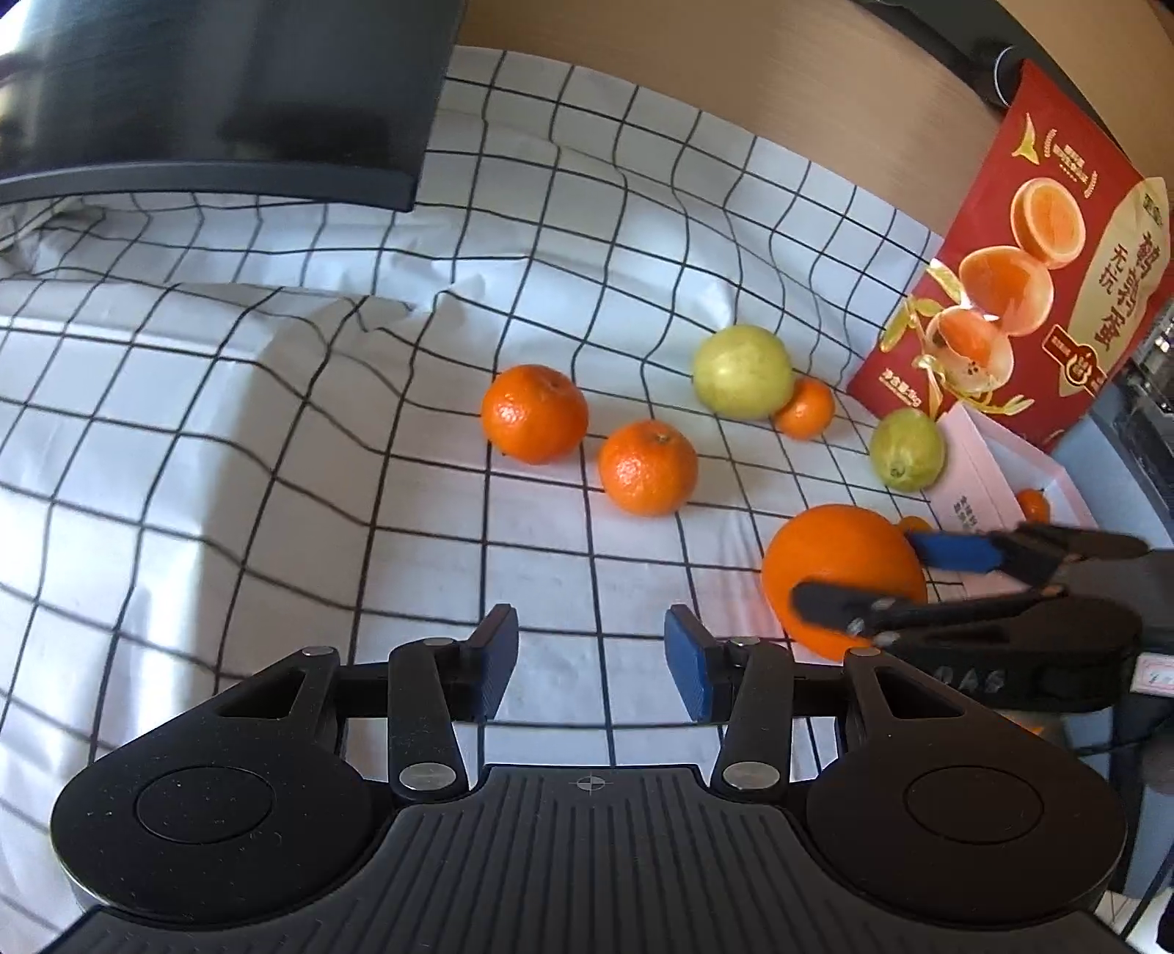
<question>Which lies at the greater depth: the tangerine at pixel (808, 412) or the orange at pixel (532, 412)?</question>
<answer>The tangerine.</answer>
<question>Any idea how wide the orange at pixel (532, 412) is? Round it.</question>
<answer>Approx. 2 inches.</answer>
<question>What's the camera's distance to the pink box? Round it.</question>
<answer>Approx. 12 inches.</answer>
